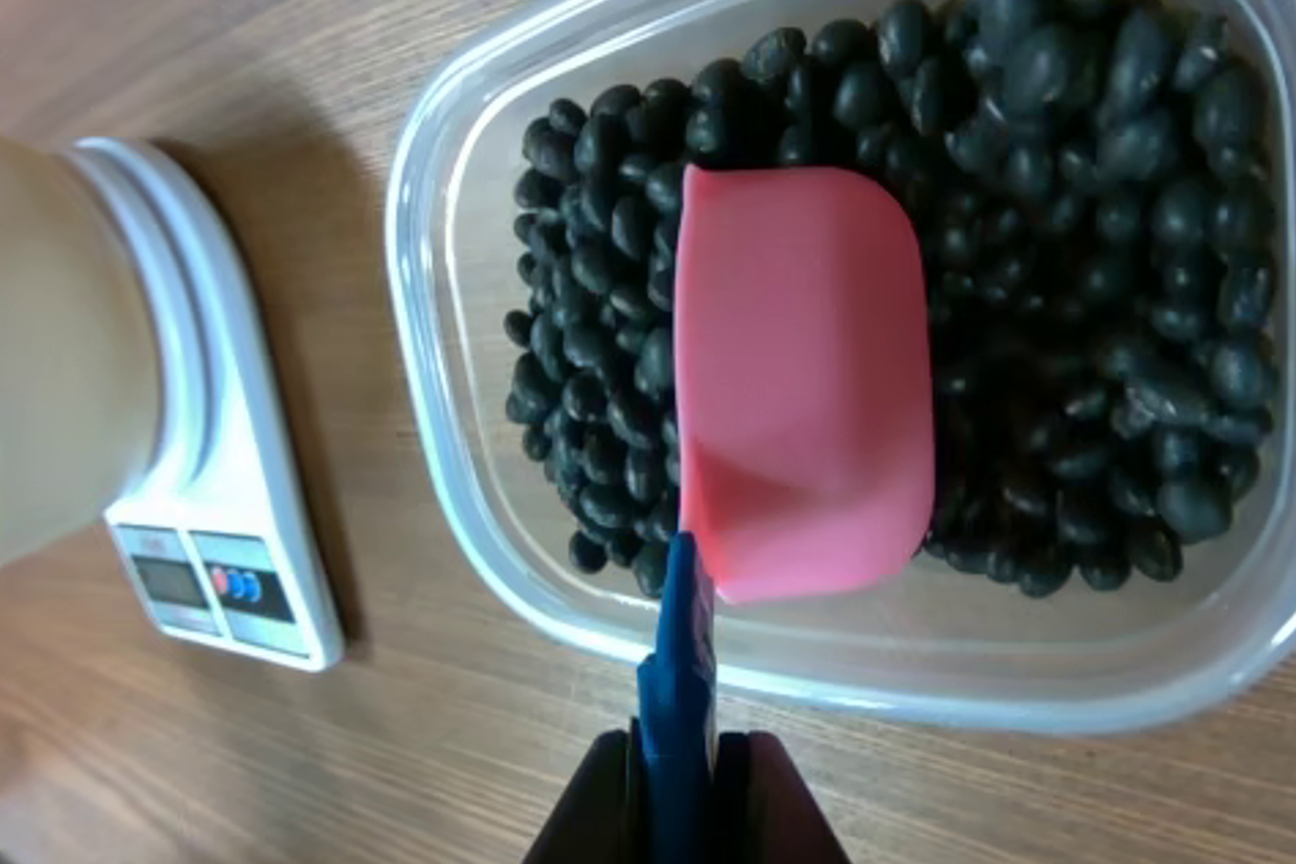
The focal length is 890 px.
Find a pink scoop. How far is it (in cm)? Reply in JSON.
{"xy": [802, 293], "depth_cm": 13.2}
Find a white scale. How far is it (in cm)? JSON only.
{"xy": [214, 537], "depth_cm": 36.6}
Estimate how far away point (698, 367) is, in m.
0.13
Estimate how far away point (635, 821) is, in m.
0.08
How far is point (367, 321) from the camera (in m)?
0.31
